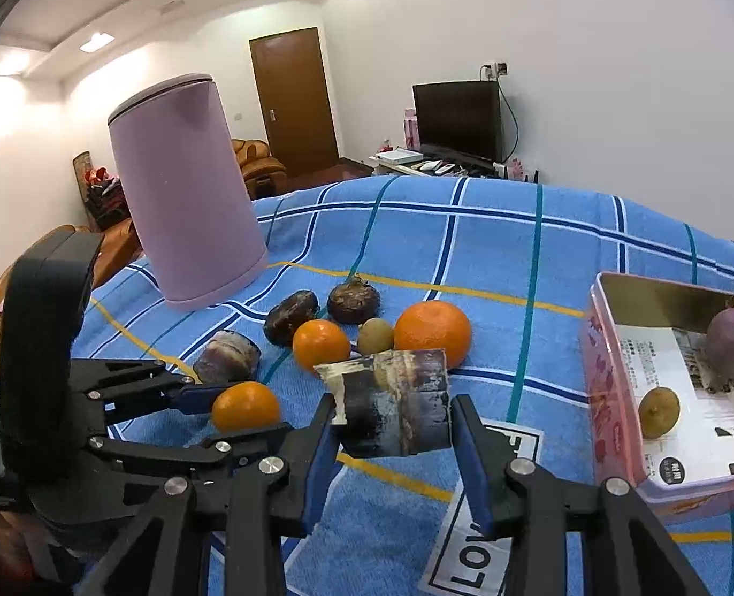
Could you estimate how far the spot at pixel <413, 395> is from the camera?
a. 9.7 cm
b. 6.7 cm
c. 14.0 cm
a
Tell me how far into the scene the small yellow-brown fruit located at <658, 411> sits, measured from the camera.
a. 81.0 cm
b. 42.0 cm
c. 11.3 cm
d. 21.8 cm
c
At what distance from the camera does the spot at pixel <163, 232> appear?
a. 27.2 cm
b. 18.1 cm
a
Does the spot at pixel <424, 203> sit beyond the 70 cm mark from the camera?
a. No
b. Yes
a
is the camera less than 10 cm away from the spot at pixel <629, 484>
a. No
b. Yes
b
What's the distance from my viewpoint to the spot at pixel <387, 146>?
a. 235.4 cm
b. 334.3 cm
a
